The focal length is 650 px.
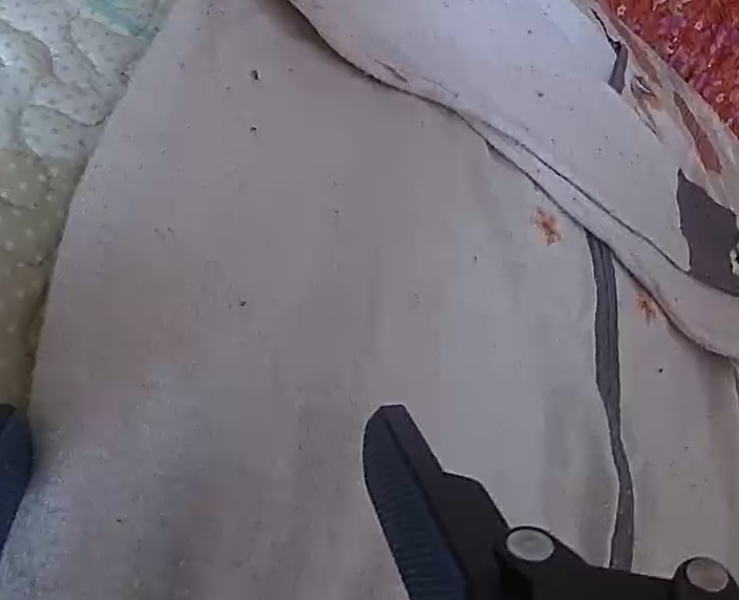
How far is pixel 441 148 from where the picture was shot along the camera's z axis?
258 millimetres

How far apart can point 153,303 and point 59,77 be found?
0.074m

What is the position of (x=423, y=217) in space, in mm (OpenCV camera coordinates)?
(20, -29, 231)

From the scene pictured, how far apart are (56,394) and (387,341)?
0.332 feet

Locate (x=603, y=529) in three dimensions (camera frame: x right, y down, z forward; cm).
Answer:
(9.2, 8.5, 22.2)

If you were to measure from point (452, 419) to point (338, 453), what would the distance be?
4.9 centimetres

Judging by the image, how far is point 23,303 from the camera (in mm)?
125

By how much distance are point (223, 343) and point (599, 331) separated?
0.618 feet

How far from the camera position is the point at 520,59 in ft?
1.048

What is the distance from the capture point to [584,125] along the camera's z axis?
33.9 centimetres

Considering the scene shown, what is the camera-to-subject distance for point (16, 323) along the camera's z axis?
122 mm

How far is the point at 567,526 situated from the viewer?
0.213 m

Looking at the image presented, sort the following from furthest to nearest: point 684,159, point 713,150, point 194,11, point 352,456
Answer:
1. point 713,150
2. point 684,159
3. point 194,11
4. point 352,456

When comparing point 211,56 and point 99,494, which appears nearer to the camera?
point 99,494

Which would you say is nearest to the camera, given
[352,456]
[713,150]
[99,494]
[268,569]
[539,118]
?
[99,494]

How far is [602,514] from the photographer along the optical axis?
22.5 cm

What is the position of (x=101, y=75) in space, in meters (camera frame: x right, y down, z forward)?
(-0.076, -0.066, 0.168)

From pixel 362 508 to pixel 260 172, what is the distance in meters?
0.101

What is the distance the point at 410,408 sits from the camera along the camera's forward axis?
19.0 centimetres

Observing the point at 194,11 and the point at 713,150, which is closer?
the point at 194,11

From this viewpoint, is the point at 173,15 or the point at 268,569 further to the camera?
the point at 173,15

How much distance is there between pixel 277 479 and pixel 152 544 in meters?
0.036

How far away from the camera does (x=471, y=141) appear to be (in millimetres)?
275
